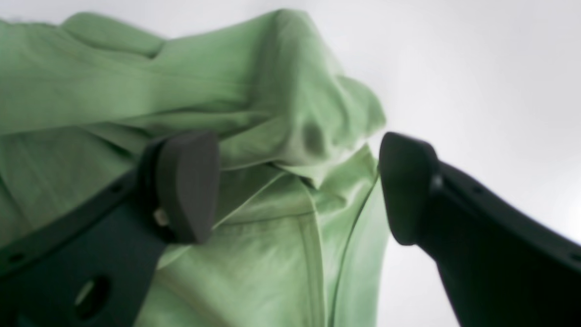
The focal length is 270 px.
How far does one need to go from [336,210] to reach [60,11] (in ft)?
0.707

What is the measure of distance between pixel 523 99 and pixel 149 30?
0.324 m

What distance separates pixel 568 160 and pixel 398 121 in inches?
8.30

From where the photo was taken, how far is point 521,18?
0.247 metres

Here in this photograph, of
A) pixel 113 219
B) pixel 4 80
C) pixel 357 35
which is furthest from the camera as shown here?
pixel 357 35

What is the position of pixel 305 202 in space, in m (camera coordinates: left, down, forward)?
(-0.010, 0.026, 0.182)

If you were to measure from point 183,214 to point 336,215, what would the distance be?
138 mm

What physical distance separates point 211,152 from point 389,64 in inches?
7.07

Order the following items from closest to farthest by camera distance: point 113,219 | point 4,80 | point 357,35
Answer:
point 113,219 < point 4,80 < point 357,35

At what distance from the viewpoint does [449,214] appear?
68 millimetres

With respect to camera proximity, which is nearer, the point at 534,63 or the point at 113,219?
the point at 113,219

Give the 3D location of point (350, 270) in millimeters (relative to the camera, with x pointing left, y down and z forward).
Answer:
(-46, 81, 201)

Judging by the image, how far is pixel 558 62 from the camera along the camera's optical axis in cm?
26.0

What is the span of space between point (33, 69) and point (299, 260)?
7.62 inches

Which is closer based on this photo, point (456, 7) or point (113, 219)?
point (113, 219)

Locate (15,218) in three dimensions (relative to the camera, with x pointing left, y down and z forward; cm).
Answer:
(15.0, 3.0, 14.9)

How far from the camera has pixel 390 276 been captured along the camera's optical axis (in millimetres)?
214

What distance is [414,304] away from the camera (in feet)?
0.735

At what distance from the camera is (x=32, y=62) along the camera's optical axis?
0.492ft

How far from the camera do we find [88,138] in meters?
0.157

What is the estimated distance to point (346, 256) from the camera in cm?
20.0

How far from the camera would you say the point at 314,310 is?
189mm
